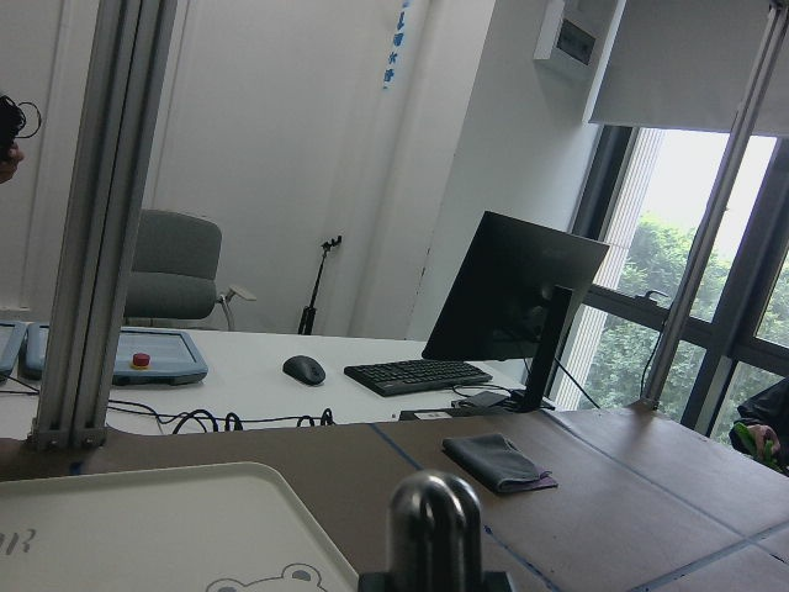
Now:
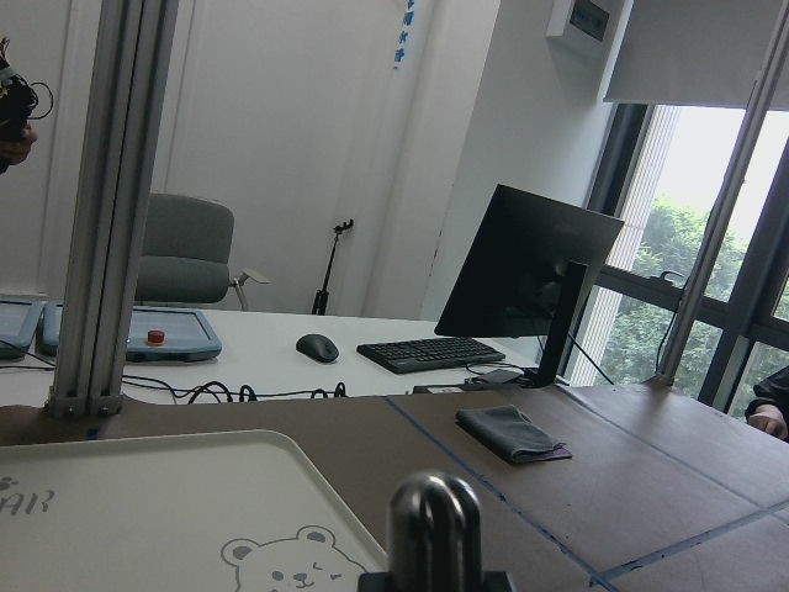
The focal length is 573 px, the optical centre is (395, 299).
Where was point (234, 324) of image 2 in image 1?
[221, 345]
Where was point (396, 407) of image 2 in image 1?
[383, 436]
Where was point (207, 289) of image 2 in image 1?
[193, 305]
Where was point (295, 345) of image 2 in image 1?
[281, 367]
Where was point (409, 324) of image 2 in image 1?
[397, 345]
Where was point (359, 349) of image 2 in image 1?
[346, 371]
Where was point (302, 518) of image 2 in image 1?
[287, 556]
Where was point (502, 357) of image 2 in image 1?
[489, 378]
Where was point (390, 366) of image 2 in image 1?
[377, 389]
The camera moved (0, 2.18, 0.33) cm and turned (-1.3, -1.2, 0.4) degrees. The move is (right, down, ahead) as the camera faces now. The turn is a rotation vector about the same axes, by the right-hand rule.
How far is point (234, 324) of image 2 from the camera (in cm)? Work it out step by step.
Same point in image 1: (221, 345)
Lens distortion: small
Corrected for the turn = (221, 345) rotated by (1.3, 1.2, -0.4) degrees = (235, 333)
Parallax in y = 333 - 324 = 9 px, too small to triangulate
Depth by eye ~ 134.2 cm
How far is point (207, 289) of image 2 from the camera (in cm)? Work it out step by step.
Same point in image 1: (193, 305)
Lens distortion: small
Corrected for the turn = (193, 305) rotated by (1.3, 1.2, -0.4) degrees = (206, 293)
Parallax in y = 293 - 289 = 4 px, too small to triangulate
Depth by eye ~ 243.3 cm
